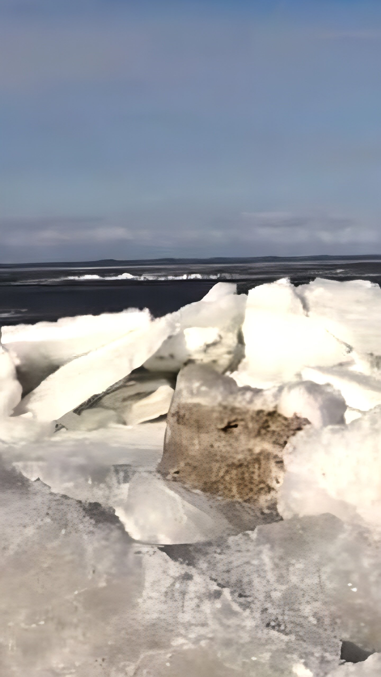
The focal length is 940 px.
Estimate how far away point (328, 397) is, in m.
4.33
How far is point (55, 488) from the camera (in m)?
4.45
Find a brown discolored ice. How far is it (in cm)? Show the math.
Location: (224, 438)
Edges: (175, 390), (277, 486)
Apparent size = √((277 - 175)² + (486 - 390)²) = 140 px
True size ≈ 65.8 cm
Depth = focal length × true size / apparent size = 940 × 65.8 / 140 = 441.8 cm
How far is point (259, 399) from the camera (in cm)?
442.2
